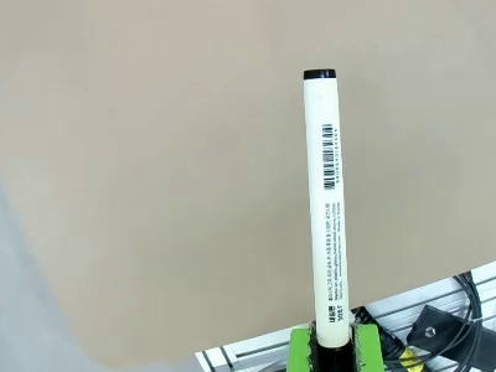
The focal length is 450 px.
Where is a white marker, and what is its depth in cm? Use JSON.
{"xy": [321, 98], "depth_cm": 11.6}
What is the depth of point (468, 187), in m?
0.397
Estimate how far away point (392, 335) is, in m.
0.595
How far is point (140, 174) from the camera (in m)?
0.410
